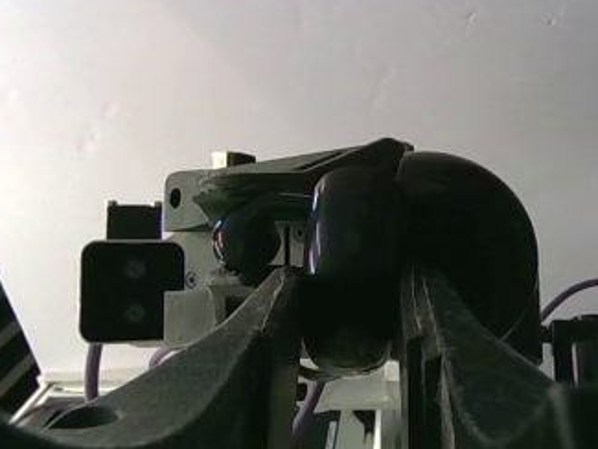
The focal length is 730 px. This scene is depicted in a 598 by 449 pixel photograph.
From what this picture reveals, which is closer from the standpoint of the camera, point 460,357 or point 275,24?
point 460,357

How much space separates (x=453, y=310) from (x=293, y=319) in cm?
2.9

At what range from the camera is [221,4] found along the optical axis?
80.7cm

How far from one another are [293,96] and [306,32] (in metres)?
0.08

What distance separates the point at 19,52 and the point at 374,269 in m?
0.87

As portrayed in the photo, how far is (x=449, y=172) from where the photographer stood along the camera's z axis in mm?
156

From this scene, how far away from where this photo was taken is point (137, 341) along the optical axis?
0.31 meters

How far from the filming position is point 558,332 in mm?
521

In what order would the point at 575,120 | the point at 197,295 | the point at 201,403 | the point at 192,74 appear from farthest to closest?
1. the point at 192,74
2. the point at 575,120
3. the point at 197,295
4. the point at 201,403

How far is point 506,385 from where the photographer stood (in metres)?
0.08

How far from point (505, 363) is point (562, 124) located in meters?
0.73

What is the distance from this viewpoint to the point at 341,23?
77.8cm

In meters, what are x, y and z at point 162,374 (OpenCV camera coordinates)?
(-0.016, 0.018, 0.093)

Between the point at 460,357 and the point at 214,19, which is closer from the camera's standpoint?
the point at 460,357

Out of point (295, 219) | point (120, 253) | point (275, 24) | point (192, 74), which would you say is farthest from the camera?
point (192, 74)

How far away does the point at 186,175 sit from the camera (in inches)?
10.83

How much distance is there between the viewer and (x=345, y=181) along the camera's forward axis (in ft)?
0.47

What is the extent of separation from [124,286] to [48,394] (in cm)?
89.0

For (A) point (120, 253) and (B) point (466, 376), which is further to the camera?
(A) point (120, 253)

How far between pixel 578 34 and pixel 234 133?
0.41 m

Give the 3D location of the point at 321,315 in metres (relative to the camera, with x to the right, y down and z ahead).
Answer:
(0.005, 0.017, 0.140)

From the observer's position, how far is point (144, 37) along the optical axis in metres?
0.85

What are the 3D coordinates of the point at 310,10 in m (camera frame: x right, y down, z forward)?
(0.013, -0.233, 0.782)
